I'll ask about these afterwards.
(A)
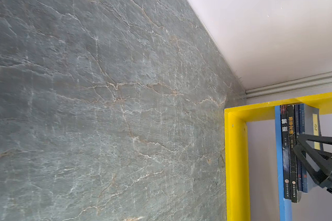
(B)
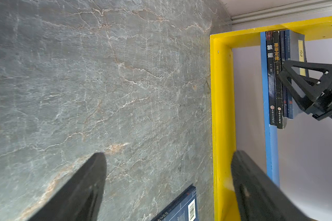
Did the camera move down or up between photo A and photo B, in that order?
down
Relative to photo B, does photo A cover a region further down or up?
up
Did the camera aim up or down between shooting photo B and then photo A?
up
